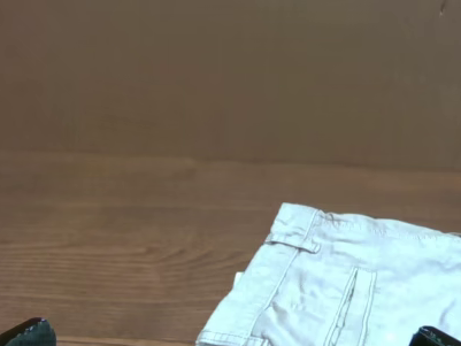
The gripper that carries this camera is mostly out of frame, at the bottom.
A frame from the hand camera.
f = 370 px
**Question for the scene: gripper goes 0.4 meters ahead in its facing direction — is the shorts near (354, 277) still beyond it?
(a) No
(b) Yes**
a

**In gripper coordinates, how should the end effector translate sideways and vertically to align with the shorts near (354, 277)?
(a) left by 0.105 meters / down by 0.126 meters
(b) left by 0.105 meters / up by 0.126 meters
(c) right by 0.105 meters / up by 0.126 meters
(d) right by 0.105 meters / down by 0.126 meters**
d

